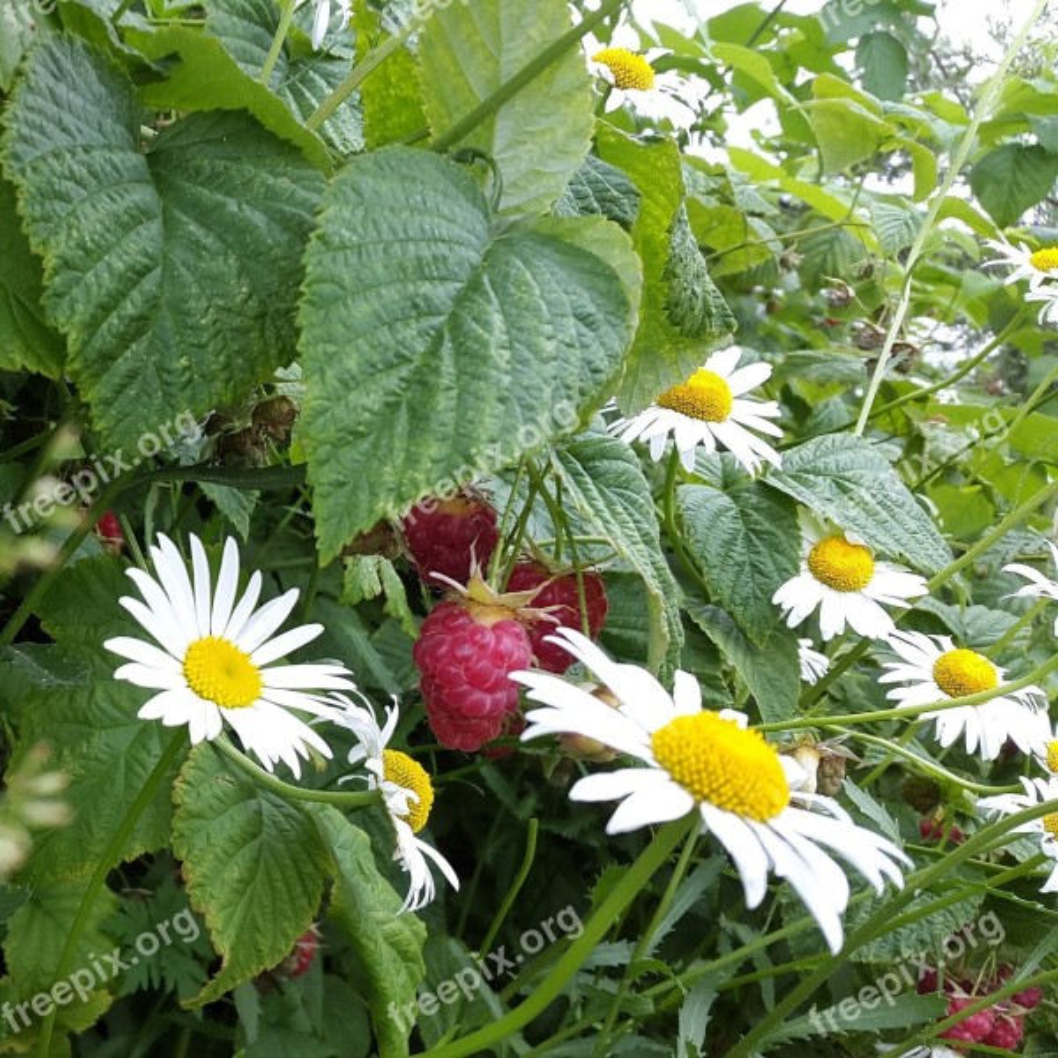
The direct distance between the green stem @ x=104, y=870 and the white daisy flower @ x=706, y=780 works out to 9 cm.
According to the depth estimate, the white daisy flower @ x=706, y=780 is 22 cm from the camera.
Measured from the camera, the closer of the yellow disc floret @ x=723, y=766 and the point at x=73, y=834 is the yellow disc floret @ x=723, y=766.
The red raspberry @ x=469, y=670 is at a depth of 26 cm.
